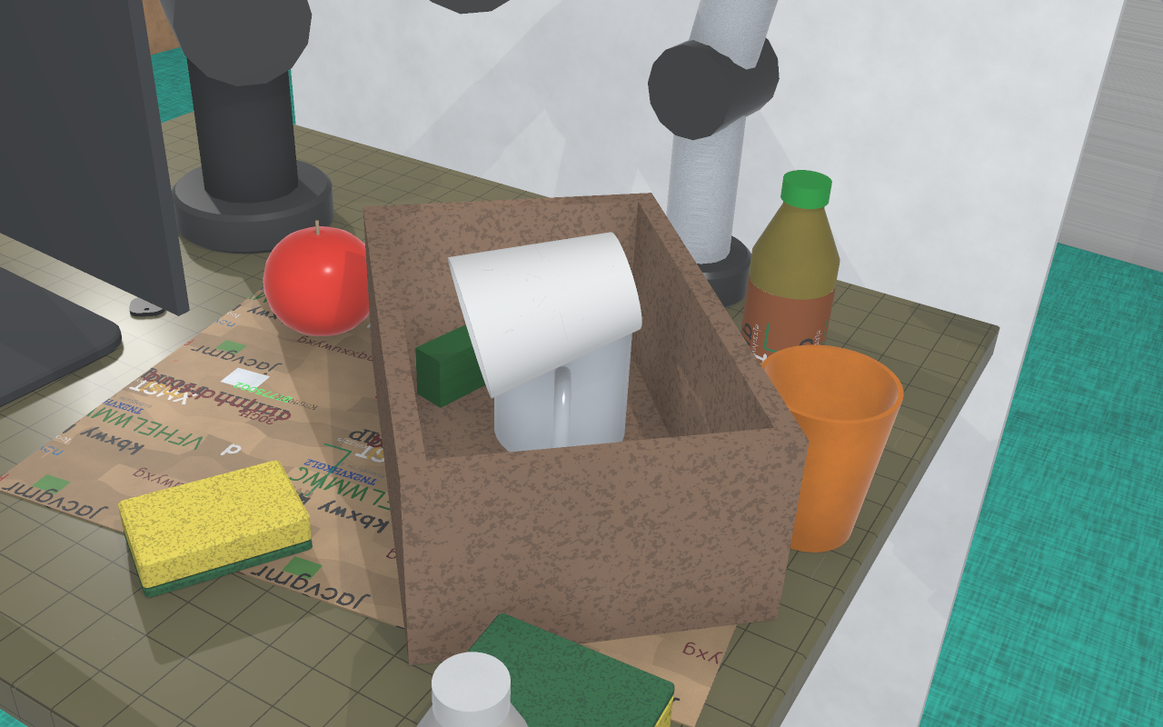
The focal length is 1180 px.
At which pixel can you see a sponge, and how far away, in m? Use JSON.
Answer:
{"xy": [213, 527], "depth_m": 0.648}

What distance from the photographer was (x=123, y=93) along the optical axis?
1.925ft

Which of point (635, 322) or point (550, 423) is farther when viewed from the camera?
point (550, 423)

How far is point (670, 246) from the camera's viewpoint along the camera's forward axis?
0.755 meters

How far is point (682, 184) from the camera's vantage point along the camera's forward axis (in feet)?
2.945

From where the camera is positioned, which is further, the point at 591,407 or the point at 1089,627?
the point at 1089,627

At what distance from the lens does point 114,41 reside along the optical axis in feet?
1.879

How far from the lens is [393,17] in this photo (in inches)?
49.97

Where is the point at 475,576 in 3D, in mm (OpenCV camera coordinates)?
(-52, 105, 580)

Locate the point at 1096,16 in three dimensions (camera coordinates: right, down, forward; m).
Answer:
(0.402, -0.270, 0.917)

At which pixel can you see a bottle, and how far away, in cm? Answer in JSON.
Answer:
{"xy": [792, 270], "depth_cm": 73.0}

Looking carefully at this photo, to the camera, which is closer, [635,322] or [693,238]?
[635,322]

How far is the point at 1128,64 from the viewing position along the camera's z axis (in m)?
2.565

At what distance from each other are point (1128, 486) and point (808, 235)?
1.528 metres

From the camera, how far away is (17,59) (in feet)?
2.060

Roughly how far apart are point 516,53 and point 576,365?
59.9 cm

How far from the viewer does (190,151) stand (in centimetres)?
116.2

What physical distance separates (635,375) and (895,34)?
15.88 inches

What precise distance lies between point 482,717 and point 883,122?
2.491 feet
